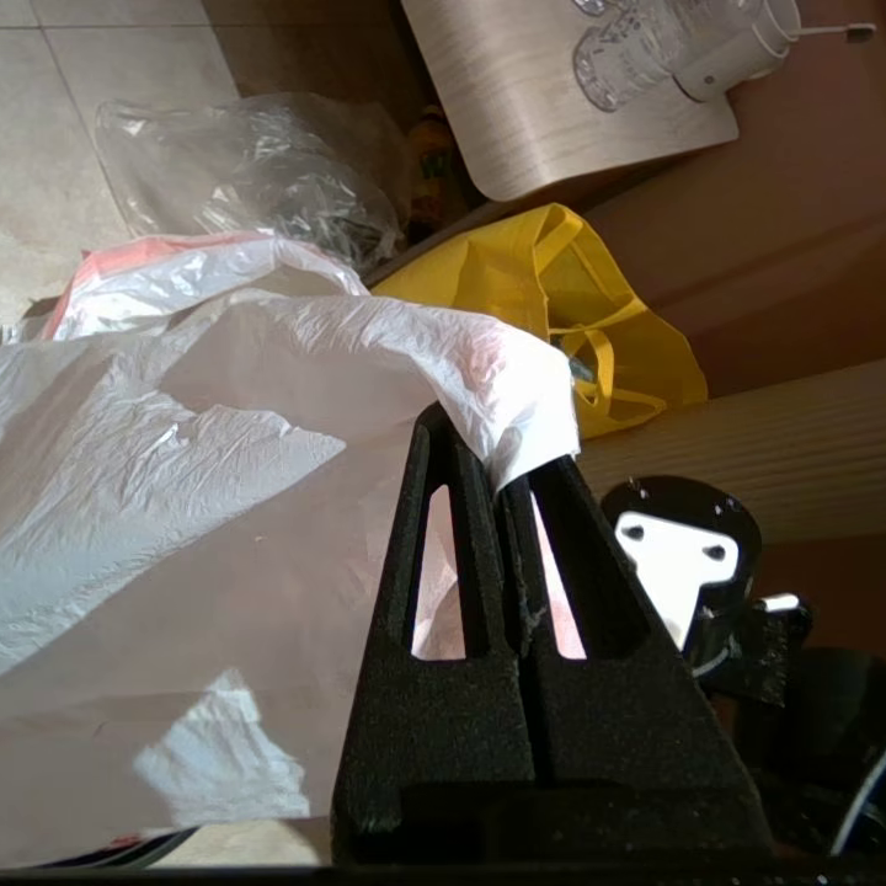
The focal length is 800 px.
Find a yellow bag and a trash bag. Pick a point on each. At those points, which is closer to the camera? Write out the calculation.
Yellow bag: at (530, 272), depth ~ 66.5 cm
Trash bag: at (278, 164), depth ~ 88.9 cm
Comparison: 66.5 < 88.9
Closer: yellow bag
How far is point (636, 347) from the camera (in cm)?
81.0
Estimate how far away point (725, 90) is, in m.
0.809
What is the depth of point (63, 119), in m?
0.875
